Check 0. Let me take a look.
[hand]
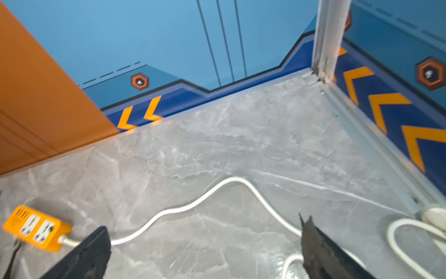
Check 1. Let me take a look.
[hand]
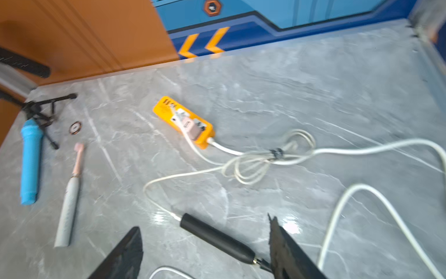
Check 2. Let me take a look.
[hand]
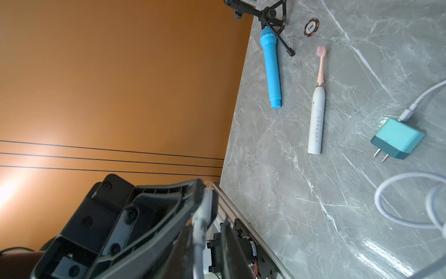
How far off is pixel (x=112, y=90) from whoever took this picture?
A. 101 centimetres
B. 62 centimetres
B.

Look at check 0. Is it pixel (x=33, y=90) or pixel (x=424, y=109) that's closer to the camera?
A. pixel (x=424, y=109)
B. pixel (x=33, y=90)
A.

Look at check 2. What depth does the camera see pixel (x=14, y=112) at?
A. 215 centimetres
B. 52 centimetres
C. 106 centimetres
B.

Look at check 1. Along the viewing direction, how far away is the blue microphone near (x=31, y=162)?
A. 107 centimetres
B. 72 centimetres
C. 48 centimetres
C.

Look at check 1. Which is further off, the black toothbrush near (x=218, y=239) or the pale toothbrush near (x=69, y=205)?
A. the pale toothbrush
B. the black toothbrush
A.

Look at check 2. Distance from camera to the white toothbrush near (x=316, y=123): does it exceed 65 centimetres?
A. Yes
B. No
B.

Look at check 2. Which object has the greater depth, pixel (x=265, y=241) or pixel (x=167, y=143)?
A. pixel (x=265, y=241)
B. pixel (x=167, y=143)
B.

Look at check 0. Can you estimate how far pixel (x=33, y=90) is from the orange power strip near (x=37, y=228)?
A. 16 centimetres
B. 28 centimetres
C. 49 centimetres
B.

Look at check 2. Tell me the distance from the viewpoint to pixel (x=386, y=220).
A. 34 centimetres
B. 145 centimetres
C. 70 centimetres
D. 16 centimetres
A.

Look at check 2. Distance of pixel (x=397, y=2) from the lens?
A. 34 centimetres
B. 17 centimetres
A.

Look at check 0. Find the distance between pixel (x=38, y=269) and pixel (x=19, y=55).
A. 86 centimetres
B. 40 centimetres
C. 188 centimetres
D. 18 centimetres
B.

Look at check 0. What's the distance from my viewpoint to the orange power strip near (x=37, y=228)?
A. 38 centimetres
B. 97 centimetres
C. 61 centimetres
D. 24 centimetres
A.

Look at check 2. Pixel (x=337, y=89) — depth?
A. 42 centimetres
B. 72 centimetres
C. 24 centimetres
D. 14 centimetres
A.

